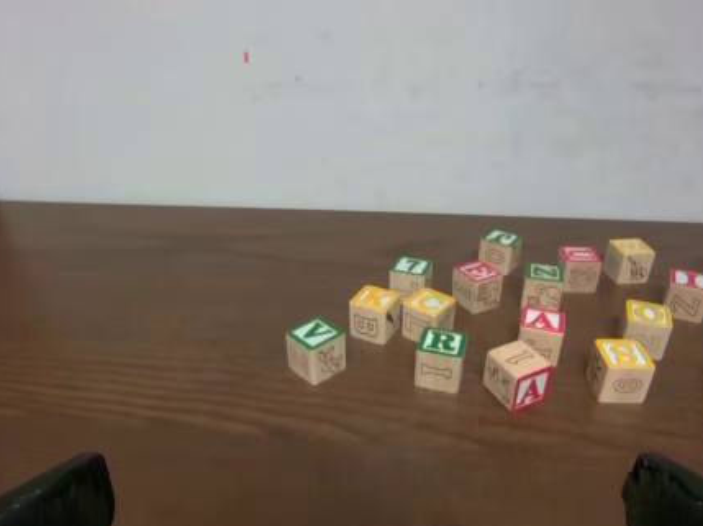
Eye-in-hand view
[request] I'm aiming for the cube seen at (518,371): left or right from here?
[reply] Right
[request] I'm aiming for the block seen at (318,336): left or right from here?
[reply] Left
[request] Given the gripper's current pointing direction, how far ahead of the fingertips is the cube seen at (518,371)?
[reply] About 204 mm
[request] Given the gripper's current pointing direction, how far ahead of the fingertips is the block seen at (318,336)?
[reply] About 242 mm
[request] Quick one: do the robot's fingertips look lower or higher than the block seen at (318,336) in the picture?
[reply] Lower
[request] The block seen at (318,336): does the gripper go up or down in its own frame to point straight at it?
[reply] Down
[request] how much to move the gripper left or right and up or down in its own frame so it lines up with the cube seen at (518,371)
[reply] 95 mm right and 115 mm down
